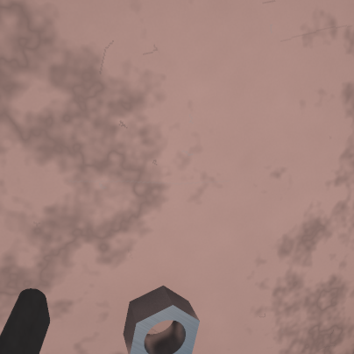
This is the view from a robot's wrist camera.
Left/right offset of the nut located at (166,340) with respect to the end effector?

The horizontal offset in the image from the tool tip to the nut located at (166,340) is 0.012 meters left.

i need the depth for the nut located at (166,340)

The nut located at (166,340) sits 0.156 meters from the camera.

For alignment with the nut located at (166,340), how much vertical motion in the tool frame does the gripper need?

To line the gripper up with the nut located at (166,340) in its own frame, it must move 0.056 meters down.

